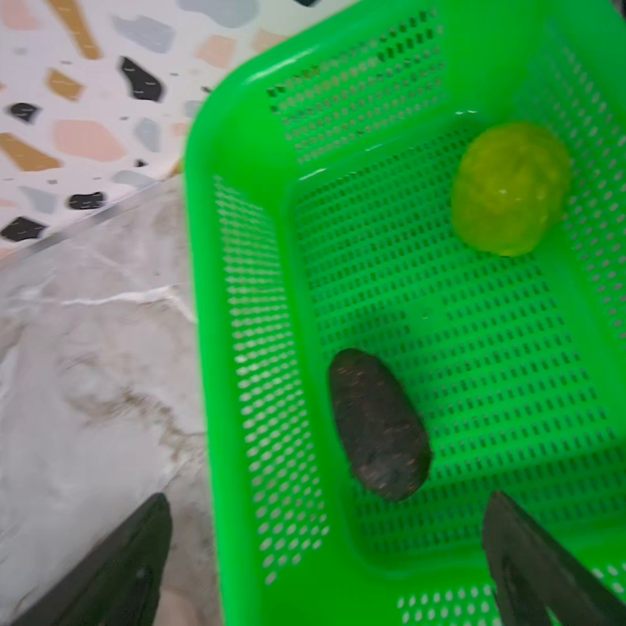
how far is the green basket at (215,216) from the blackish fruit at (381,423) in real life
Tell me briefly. roughly 16.6cm
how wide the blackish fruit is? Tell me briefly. Best guess: 4.8cm.
